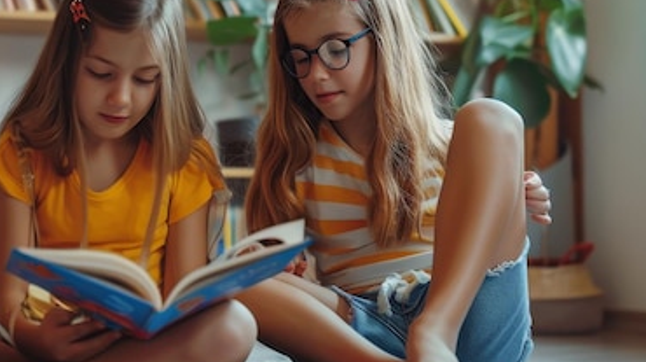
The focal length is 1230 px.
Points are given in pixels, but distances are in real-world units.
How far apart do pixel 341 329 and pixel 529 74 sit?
6.38ft

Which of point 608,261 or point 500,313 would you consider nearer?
point 500,313

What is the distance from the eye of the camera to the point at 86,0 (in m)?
1.64

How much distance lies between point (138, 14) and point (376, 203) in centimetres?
42

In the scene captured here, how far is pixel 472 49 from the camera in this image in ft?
10.9

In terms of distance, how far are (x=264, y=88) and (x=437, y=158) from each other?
1.61 metres

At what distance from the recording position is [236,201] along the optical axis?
3.31 meters

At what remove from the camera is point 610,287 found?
3.44m

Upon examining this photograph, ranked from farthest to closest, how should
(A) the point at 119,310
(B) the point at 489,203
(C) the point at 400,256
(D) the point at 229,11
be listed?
(D) the point at 229,11 → (C) the point at 400,256 → (B) the point at 489,203 → (A) the point at 119,310

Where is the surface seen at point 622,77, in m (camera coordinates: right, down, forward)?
(0.81, -0.28, 3.40)

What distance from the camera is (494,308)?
1.58m

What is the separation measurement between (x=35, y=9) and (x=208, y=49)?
55 cm

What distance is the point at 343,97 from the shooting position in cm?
175

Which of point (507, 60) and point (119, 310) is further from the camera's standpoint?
point (507, 60)

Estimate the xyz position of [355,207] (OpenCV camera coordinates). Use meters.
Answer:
(0.05, 0.04, 1.76)

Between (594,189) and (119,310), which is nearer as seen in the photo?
(119,310)

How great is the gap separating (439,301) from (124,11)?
0.56 m

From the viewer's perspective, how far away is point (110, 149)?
169 cm

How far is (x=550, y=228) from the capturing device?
3.59 metres

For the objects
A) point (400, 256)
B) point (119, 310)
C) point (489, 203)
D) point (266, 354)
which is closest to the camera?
point (119, 310)

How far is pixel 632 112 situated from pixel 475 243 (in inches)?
79.3

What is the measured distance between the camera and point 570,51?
3274mm

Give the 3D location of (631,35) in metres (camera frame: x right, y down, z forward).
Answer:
(0.83, -0.39, 3.37)
